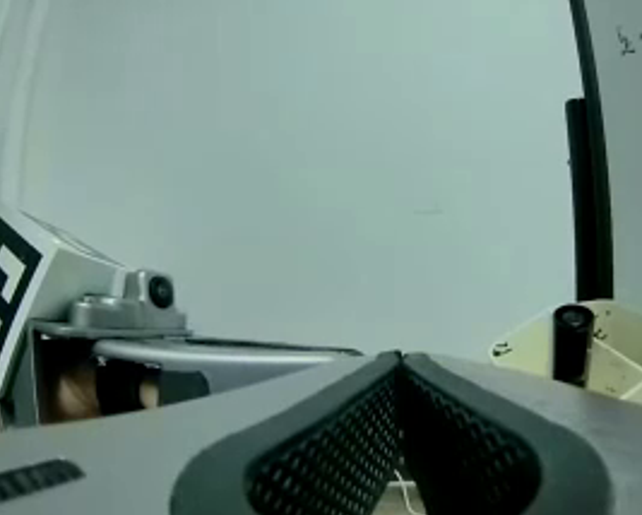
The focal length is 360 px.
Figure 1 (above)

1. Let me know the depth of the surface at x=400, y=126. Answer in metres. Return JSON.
{"result_m": 1.39}
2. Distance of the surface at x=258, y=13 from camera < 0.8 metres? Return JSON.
{"result": false}
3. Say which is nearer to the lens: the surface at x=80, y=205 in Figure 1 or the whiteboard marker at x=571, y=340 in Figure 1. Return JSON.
{"result": "whiteboard marker at x=571, y=340 in Figure 1"}
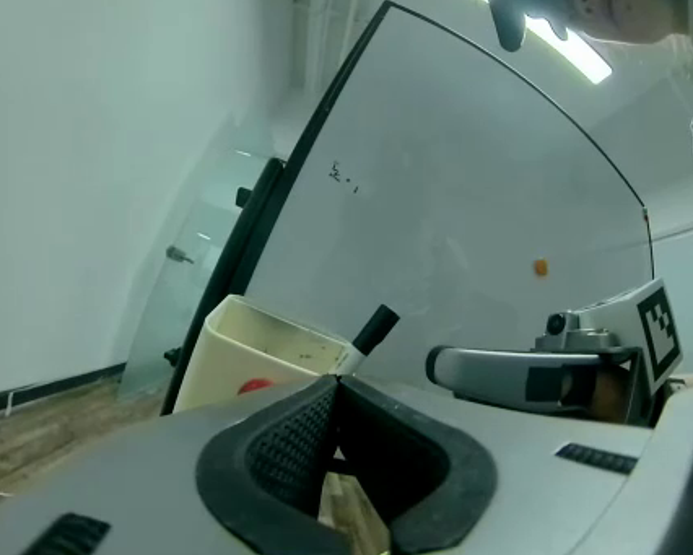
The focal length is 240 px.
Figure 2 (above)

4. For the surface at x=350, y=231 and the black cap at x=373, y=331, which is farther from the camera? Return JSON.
{"result": "surface at x=350, y=231"}
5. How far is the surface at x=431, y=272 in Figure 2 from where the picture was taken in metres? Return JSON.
{"result_m": 0.33}
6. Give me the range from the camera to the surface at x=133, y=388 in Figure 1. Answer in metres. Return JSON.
{"result_m": 0.15}
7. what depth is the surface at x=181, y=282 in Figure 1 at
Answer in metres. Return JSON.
{"result_m": 1.68}
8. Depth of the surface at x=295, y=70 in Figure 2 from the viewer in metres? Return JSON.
{"result_m": 2.34}
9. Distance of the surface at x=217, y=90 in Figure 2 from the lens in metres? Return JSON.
{"result_m": 1.44}
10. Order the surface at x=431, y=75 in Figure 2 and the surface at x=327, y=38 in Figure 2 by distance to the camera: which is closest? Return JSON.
{"result": "surface at x=431, y=75 in Figure 2"}
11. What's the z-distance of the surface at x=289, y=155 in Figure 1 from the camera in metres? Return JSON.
{"result_m": 1.49}
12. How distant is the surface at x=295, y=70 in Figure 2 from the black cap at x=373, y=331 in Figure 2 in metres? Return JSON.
{"result_m": 3.37}
